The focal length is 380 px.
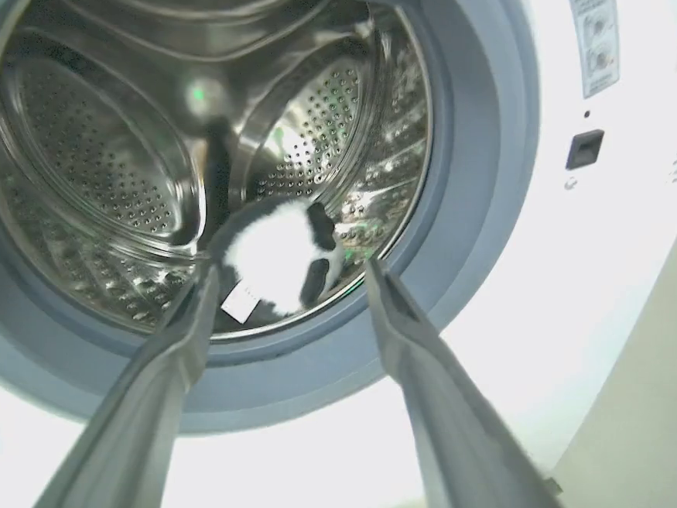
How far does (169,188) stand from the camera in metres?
0.53

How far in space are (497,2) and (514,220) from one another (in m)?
0.13

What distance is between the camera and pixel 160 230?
545mm

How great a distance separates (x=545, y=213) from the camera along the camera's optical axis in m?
0.27

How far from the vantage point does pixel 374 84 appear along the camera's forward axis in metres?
0.53

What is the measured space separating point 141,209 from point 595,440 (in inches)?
29.00

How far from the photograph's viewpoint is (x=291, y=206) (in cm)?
37.6

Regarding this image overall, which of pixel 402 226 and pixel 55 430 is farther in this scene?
pixel 402 226

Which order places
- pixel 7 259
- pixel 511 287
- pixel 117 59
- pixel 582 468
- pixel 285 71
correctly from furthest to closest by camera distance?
pixel 582 468, pixel 285 71, pixel 117 59, pixel 511 287, pixel 7 259

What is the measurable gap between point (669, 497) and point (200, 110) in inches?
31.08

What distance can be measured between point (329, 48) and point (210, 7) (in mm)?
160

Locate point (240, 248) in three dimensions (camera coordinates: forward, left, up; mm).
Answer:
(363, 98, 5)

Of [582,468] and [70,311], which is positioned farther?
[582,468]

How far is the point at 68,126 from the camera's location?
1.427 ft

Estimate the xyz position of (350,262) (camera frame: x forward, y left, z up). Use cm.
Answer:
(38.4, -1.0, -0.9)

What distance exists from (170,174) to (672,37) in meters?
0.52

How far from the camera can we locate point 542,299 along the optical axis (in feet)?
1.02

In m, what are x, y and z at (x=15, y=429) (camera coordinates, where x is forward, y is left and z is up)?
(0.213, 0.205, -0.113)

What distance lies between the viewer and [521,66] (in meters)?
0.20

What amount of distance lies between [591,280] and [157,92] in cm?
49.2

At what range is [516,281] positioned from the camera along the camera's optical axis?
297 millimetres

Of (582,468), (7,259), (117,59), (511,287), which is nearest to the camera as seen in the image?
(7,259)

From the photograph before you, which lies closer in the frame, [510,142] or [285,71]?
[510,142]
